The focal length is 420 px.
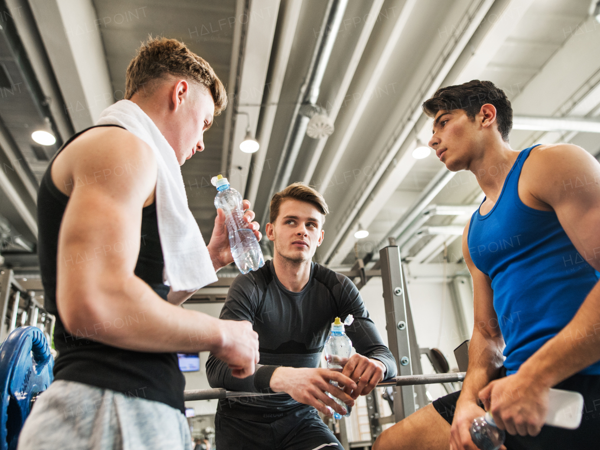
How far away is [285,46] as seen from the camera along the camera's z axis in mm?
3625

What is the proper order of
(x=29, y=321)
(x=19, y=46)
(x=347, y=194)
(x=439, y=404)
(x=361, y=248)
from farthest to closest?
(x=361, y=248)
(x=347, y=194)
(x=29, y=321)
(x=19, y=46)
(x=439, y=404)

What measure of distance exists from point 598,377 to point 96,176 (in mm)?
1193

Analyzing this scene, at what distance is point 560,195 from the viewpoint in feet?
3.58

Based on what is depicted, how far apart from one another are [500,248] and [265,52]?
9.73ft

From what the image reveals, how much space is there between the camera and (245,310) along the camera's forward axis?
66.7 inches

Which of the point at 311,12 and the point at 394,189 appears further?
the point at 394,189

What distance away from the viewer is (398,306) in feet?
8.27

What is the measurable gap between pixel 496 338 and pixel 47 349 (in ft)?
4.85

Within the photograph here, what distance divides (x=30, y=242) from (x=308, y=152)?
544 centimetres

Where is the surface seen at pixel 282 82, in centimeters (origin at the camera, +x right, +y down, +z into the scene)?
(-17, -148, 429)

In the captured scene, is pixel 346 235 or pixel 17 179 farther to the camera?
pixel 346 235

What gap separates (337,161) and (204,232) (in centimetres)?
333

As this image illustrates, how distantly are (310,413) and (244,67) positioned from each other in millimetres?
3074

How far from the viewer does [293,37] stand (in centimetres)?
387

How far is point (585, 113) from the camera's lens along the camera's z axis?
15.7ft

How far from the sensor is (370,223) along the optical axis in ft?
23.5

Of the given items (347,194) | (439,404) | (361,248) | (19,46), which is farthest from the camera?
(361,248)

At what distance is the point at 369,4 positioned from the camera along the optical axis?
3542mm

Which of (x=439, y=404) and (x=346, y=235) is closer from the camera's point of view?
(x=439, y=404)

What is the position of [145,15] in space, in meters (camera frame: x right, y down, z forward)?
(-1.36, -1.84, 3.69)

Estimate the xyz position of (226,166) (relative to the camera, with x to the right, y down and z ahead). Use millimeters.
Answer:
(-965, -771, 5501)

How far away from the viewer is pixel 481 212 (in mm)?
1470
